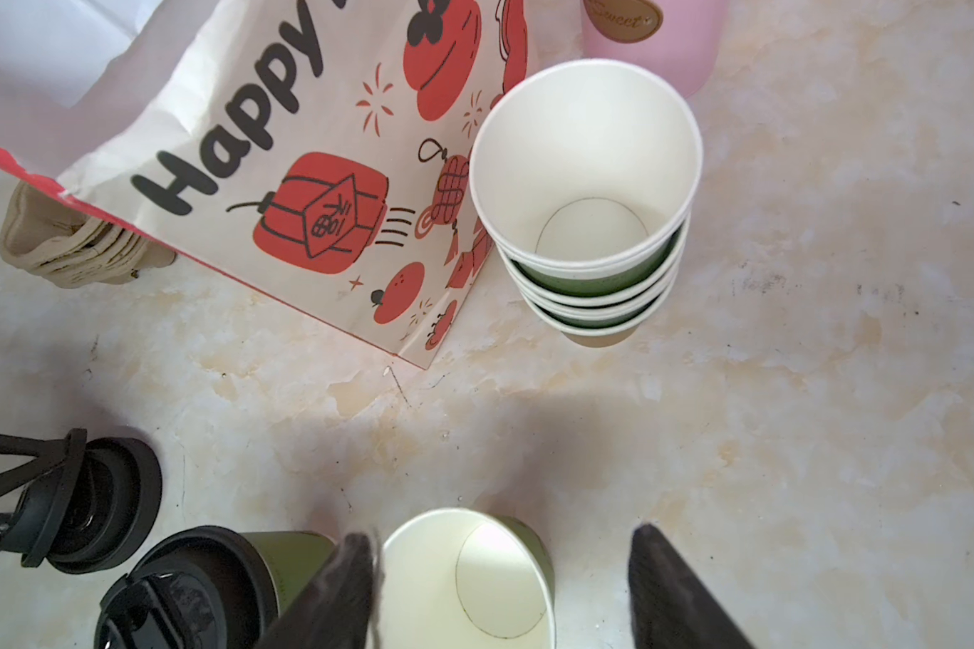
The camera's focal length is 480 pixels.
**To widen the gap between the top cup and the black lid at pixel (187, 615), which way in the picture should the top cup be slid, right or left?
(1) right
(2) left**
(1) right

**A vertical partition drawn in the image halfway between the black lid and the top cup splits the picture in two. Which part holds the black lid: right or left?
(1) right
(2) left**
(2) left

